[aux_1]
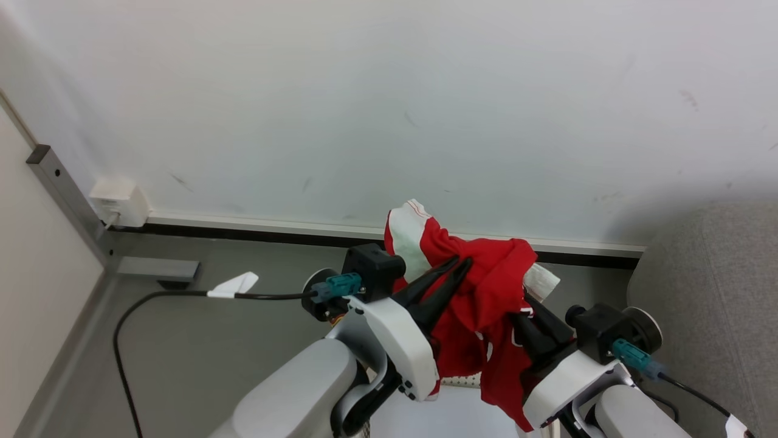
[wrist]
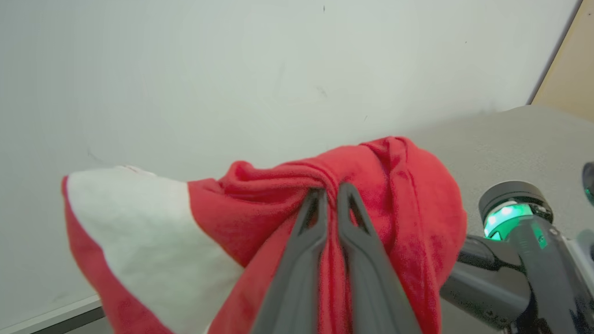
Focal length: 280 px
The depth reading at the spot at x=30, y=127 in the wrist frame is 0.395 m.
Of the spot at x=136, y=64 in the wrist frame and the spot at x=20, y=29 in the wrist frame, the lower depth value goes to the spot at x=20, y=29 in the wrist frame.
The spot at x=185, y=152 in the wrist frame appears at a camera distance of 0.529 m.
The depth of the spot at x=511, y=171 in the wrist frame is 0.584 m.
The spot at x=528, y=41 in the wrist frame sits 1.021 m from the camera.
